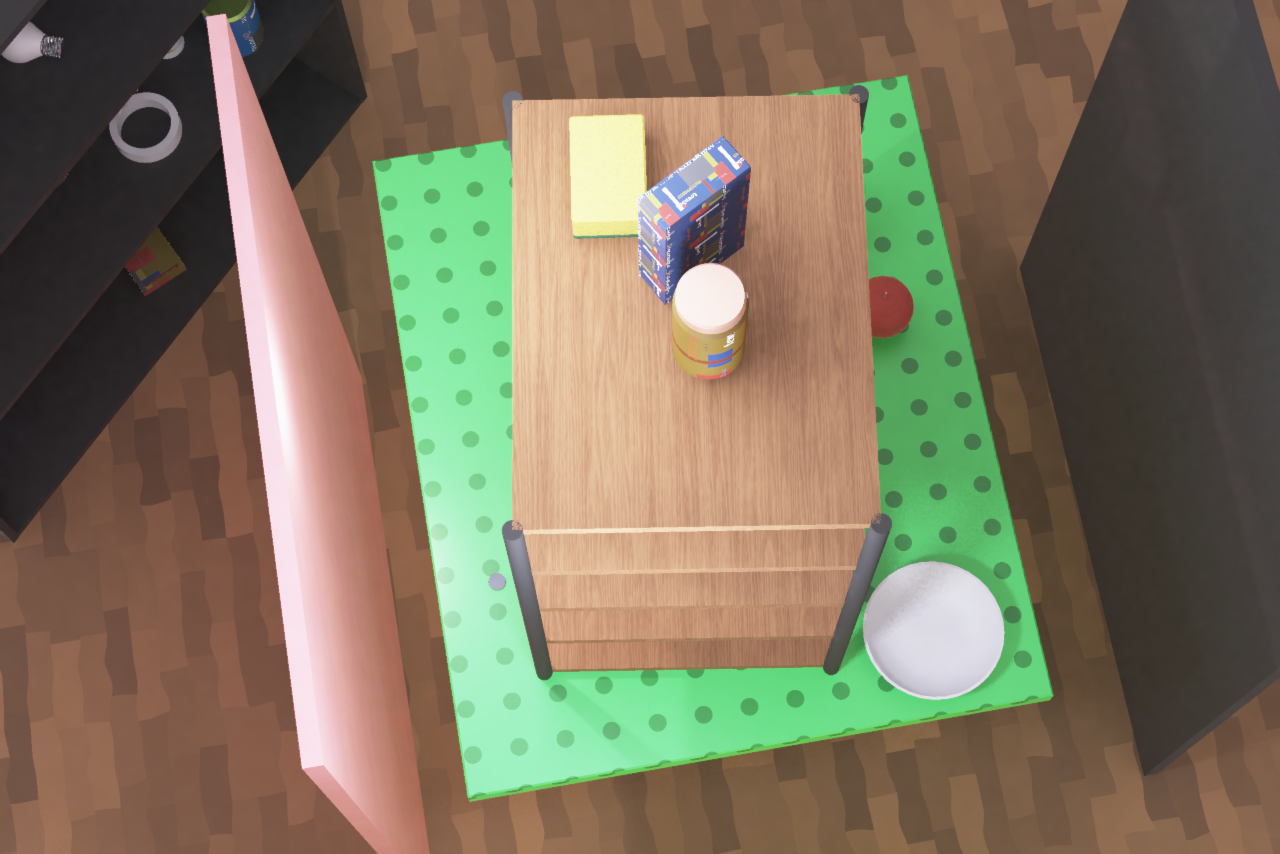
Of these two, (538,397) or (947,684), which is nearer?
(538,397)

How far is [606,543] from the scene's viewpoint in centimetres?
208.3

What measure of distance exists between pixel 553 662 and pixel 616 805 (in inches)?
30.33

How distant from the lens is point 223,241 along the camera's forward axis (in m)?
3.464

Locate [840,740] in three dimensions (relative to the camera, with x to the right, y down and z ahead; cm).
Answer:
(28.8, 45.0, 322.9)

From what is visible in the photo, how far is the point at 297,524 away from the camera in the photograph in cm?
220.7

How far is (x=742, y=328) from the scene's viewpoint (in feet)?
6.218

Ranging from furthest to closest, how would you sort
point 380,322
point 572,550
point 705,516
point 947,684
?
point 380,322
point 947,684
point 572,550
point 705,516

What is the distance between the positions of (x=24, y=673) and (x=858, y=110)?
1753 mm

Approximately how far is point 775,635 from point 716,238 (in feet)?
1.828

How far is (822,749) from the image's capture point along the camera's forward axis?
322.6 cm

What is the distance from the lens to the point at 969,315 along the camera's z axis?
3.432m

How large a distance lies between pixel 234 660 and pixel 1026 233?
1362 millimetres

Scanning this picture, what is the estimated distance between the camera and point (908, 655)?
249.7 centimetres

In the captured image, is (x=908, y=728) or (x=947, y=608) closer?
(x=947, y=608)

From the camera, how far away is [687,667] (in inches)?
97.88

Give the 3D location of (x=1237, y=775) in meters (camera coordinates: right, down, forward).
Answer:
(0.852, 0.497, 3.210)
